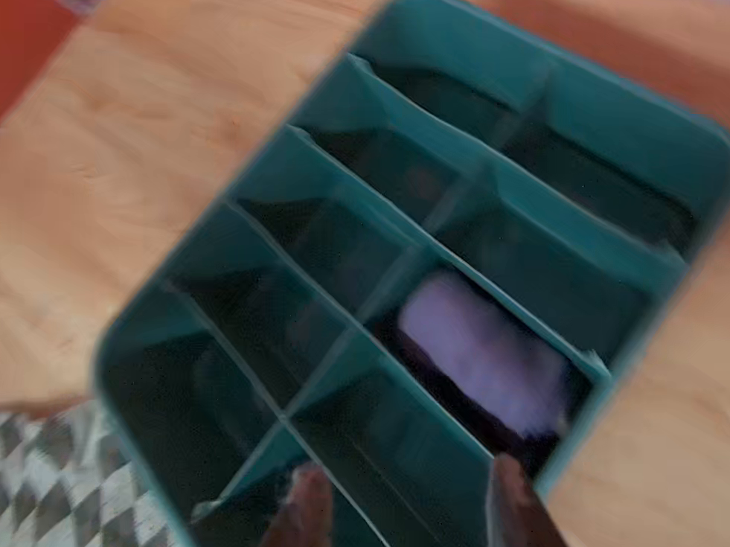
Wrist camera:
Question: Along the line the hand is pointing, how far ahead of the fingertips does the green divided tray at pixel <470, 154> lie?
(1) 37.2 centimeters (2) 23.6 centimeters (3) 15.0 centimeters
Answer: 2

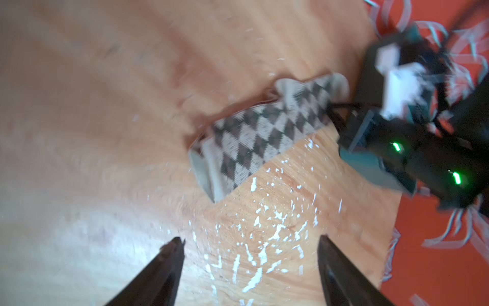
Question: Along the line the hand is pointing, how far ahead of the fingertips does the diamond-patterned sock at pixel <245, 138> lie?
(1) 49.9 centimeters (2) 8.0 centimeters (3) 27.2 centimeters (4) 14.8 centimeters
Answer: 4

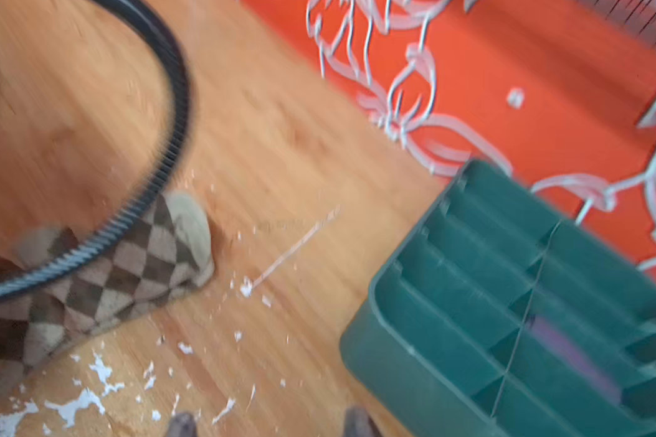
Question: Along the line the hand is pointing, how far ahead of the fingertips does the green tray at pixel <520, 327> lie?
(1) 21.5 centimeters (2) 10.3 centimeters
Answer: 1

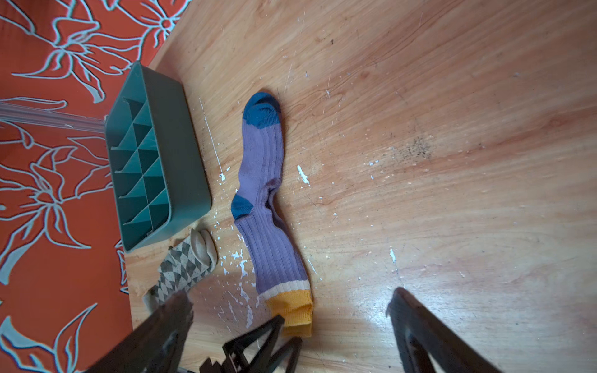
Question: Along the line the hand is pointing, how far ahead of the fingertips does the sock at pixel <189, 262> lie?
(1) 26.1 centimeters (2) 18.3 centimeters
Answer: 1

